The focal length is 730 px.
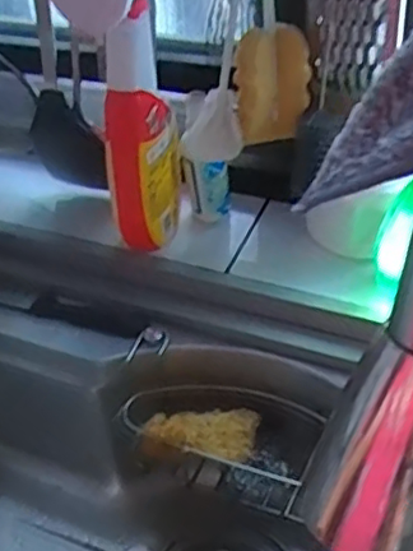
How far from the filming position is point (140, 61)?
0.581 m

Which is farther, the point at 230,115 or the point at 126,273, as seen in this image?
the point at 126,273

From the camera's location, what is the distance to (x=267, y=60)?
1.859 ft

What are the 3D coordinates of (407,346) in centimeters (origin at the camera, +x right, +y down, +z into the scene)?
(6.5, 2.4, 24.5)

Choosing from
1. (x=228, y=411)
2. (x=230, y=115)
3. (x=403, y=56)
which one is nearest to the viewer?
(x=403, y=56)

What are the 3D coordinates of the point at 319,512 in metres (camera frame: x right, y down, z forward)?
(0.044, 0.093, 0.287)

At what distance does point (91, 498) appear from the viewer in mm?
776

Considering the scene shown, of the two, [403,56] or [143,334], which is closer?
[403,56]

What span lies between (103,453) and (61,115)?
351 mm

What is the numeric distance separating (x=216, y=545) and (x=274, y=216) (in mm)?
340

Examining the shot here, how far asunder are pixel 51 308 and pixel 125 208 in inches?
5.32

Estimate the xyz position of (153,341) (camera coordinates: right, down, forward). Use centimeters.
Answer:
(-4.9, 6.1, 66.7)

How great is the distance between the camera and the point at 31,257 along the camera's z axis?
73.8cm

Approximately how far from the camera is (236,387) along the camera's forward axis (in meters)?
0.681

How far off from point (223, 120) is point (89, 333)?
0.789 feet

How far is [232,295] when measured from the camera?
669 millimetres

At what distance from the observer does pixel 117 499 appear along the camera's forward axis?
765mm

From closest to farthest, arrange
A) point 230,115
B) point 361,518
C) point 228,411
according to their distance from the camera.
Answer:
point 361,518 → point 230,115 → point 228,411

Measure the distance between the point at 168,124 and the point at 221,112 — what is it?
0.078 m

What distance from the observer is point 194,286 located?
670mm

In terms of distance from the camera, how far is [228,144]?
60.4 centimetres

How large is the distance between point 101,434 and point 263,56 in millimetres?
403

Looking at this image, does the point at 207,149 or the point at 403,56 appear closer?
the point at 403,56
